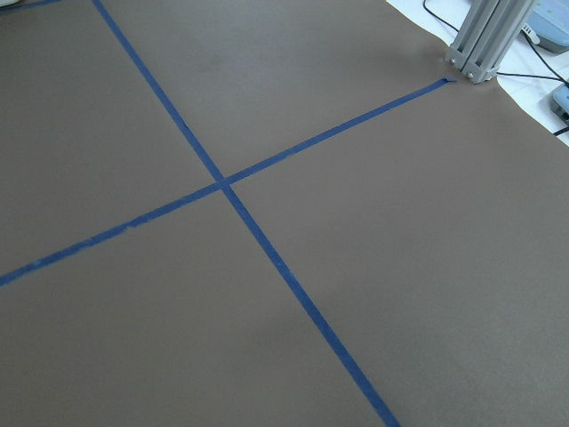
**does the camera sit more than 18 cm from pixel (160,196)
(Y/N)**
Y.

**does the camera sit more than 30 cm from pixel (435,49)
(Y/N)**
Y.

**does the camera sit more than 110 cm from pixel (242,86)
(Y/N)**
N.

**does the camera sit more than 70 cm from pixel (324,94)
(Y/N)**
N.

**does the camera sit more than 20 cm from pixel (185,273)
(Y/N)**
Y.

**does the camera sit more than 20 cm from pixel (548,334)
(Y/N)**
Y.

